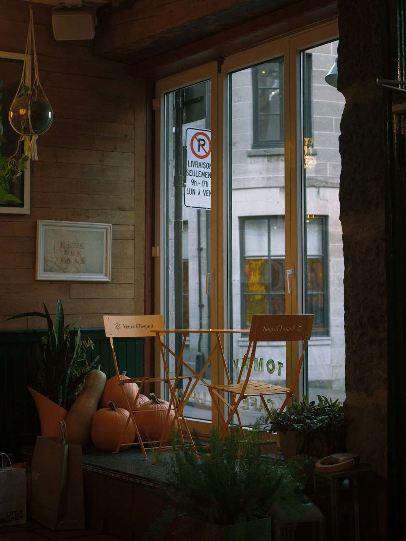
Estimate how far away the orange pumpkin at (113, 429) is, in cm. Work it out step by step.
Edge pixels: (110, 401), (110, 452)
Real span ≈ 33.1 cm
Span in pixels = 452 - 401 = 51 px
Focal length ≈ 690 px
Distance = focal length · real span / span in pixels = 690 · 33.1 / 51 = 447.8 cm
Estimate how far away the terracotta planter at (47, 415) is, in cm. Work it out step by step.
Edge pixels: (30, 387), (44, 436)
Real span ≈ 34.1 cm
Span in pixels = √((44 - 30)² + (436 - 387)²) = 51 px
Distance = focal length · real span / span in pixels = 690 · 34.1 / 51 = 461.4 cm
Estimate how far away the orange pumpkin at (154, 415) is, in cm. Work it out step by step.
Edge pixels: (154, 393), (154, 441)
Real span ≈ 32.6 cm
Span in pixels = 441 - 393 = 48 px
Distance = focal length · real span / span in pixels = 690 · 32.6 / 48 = 468.6 cm
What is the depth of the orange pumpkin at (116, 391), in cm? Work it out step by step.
Edge pixels: (103, 390), (138, 390)
Real span ≈ 24.0 cm
Span in pixels = 138 - 103 = 35 px
Distance = focal length · real span / span in pixels = 690 · 24.0 / 35 = 473.1 cm
